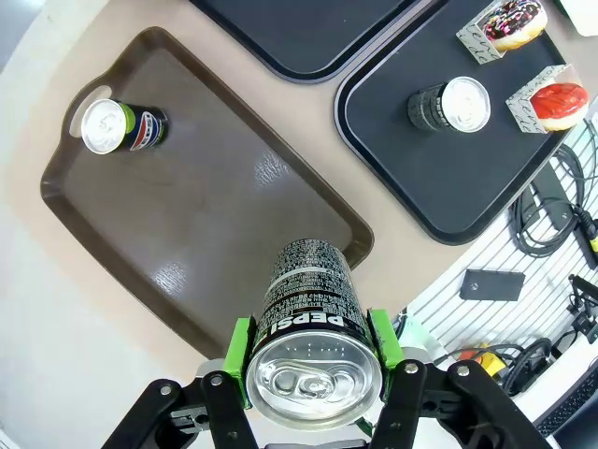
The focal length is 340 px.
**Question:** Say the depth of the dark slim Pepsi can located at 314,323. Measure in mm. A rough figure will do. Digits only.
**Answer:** 110

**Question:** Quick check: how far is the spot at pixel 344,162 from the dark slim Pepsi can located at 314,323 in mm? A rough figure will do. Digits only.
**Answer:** 308

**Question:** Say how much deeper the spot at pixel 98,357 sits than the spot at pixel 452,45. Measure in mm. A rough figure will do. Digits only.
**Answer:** 132

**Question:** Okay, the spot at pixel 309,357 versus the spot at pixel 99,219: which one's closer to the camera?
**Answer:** spot at pixel 309,357

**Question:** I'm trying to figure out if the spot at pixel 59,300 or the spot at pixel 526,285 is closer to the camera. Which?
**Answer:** spot at pixel 59,300

